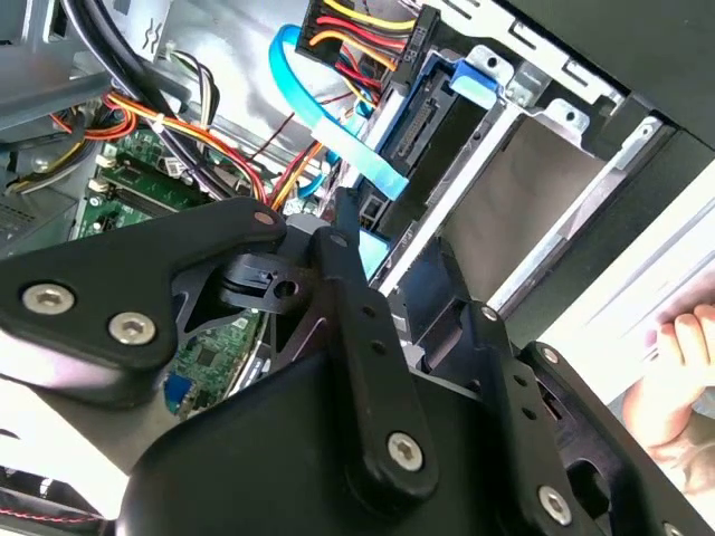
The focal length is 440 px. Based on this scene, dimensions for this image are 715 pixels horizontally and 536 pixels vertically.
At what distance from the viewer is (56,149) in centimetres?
31.8

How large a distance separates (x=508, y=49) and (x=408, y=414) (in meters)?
0.14

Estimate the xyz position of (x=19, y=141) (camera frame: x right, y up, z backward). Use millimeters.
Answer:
(-227, 84, -295)

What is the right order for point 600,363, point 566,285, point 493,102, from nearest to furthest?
point 493,102
point 566,285
point 600,363

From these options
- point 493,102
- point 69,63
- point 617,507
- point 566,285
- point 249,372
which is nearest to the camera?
point 617,507

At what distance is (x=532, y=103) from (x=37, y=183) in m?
0.33

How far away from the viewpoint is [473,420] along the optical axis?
0.09 meters

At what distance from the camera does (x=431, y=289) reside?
14.2 cm

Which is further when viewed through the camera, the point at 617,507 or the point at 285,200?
the point at 285,200

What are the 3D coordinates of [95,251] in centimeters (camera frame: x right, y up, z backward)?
(-4.5, 0.2, -7.5)

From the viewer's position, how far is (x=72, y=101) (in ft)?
0.80

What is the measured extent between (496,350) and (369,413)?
49 millimetres

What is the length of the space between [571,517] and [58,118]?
0.32 metres

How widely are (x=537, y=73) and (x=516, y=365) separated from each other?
109 mm

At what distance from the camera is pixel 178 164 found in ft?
1.01

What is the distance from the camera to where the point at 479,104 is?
0.16 metres

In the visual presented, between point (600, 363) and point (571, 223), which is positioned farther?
point (600, 363)

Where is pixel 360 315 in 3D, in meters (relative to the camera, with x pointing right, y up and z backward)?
(0.001, -0.010, -0.089)

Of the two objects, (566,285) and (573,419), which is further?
(566,285)

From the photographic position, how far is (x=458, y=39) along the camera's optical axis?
0.510 feet

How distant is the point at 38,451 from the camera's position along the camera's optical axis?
64 millimetres

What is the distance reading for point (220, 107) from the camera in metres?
0.32

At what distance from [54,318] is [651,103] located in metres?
0.17
